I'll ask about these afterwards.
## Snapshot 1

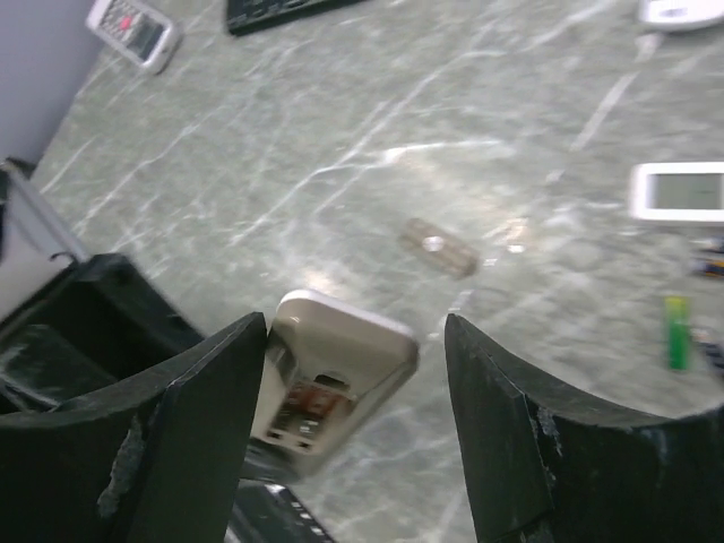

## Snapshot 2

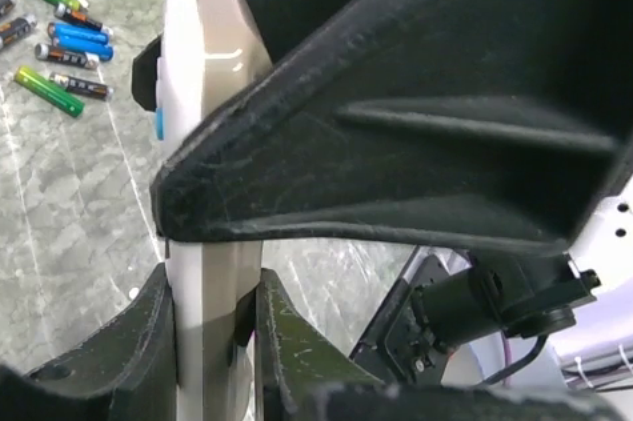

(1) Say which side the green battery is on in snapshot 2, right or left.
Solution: left
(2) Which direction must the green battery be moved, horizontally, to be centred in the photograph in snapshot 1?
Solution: left
